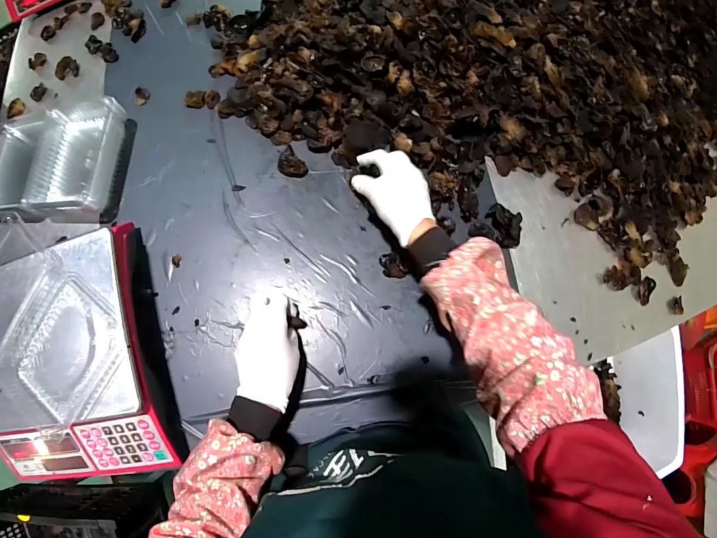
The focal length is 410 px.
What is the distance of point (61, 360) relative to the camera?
1.245 feet

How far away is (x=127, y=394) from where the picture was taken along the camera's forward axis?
38.5 centimetres

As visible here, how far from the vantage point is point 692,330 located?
4.298 ft

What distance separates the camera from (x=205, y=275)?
1.698ft

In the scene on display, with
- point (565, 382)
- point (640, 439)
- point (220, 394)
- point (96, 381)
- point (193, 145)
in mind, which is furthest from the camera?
point (640, 439)

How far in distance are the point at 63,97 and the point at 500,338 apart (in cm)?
76.0

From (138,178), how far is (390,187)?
14.61 inches

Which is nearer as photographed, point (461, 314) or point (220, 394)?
point (461, 314)

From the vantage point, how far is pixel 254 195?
544 mm

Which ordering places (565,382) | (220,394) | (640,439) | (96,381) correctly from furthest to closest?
(640,439)
(220,394)
(96,381)
(565,382)

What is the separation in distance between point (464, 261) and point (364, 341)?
18.9 cm

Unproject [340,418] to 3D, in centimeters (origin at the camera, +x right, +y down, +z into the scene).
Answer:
(-2.1, 19.1, 50.2)

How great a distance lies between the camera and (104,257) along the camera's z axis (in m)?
0.409

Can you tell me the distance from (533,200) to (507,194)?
1.78 inches

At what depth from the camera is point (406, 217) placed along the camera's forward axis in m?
0.441

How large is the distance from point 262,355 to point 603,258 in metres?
0.538

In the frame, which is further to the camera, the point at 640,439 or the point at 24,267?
the point at 640,439

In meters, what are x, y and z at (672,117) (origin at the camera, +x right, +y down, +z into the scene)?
(0.566, -0.271, 0.539)

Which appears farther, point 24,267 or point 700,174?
point 700,174

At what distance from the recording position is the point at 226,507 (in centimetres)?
34.0

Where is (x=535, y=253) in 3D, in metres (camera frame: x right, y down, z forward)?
(0.260, -0.024, 0.566)

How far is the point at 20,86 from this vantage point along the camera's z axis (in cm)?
52.6

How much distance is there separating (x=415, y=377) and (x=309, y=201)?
0.888 feet
